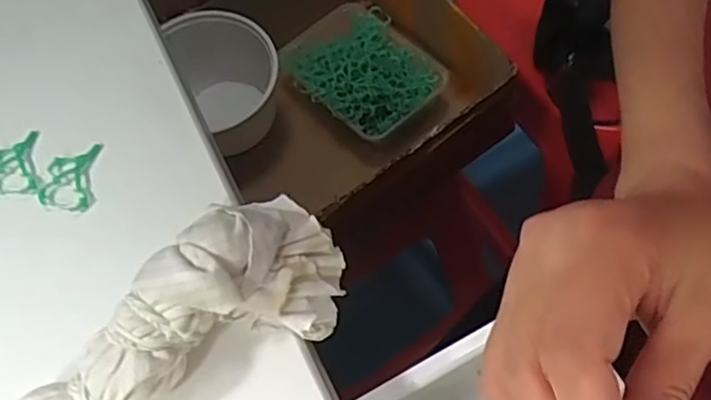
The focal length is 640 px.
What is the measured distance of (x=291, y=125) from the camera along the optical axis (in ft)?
2.23

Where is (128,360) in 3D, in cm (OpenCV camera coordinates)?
(-8.8, 6.3, 25.7)

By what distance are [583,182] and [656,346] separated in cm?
49.8

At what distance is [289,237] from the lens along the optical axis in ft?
0.94

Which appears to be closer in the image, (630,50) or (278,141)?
(630,50)

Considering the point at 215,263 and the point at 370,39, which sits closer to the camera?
the point at 215,263

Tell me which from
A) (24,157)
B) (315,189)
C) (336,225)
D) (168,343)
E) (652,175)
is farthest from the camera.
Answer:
(315,189)

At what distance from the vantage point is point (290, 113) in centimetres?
67.9

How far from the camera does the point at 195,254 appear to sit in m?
0.26

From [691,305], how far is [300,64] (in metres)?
0.56

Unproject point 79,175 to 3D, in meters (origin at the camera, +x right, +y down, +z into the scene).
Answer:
(-0.144, -0.013, 0.354)

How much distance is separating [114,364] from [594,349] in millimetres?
186

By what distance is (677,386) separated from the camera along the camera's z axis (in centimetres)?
17.7

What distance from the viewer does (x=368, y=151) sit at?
66.1cm

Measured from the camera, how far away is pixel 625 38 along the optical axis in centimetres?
29.9

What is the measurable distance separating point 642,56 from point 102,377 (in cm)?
26.7

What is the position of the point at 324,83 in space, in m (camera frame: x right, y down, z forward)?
(-0.030, -0.118, 0.666)

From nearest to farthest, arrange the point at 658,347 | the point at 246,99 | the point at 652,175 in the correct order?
the point at 658,347, the point at 652,175, the point at 246,99

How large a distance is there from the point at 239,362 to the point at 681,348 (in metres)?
0.18

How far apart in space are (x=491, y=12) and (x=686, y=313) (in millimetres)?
599

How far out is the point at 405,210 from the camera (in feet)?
2.01

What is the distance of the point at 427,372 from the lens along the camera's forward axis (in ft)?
1.02

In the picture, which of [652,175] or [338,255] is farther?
[338,255]
